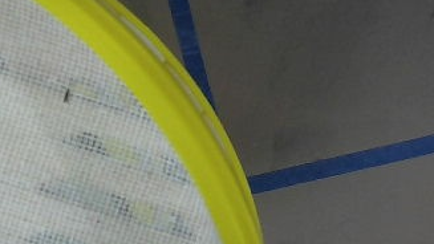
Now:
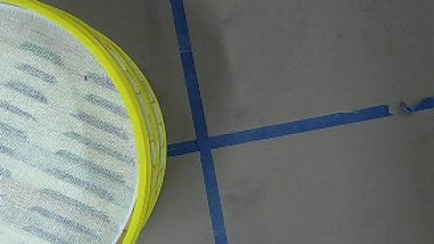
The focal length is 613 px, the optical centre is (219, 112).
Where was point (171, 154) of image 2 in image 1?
hidden
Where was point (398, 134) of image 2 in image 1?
out of view
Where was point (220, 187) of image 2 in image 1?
out of view
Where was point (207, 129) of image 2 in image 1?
hidden
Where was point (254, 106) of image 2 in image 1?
[301, 131]
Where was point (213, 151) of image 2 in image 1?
hidden
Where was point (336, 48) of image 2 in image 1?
[428, 33]
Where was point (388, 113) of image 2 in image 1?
out of view
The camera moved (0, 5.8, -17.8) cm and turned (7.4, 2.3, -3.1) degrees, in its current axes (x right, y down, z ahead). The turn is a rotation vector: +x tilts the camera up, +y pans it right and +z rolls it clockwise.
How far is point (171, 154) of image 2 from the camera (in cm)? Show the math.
Same point in image 1: hidden, so can't triangulate
Estimated depth ≈ 49.7 cm
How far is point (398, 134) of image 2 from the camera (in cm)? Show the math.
Same point in image 1: out of view, so can't triangulate
Estimated depth ≈ 50.0 cm
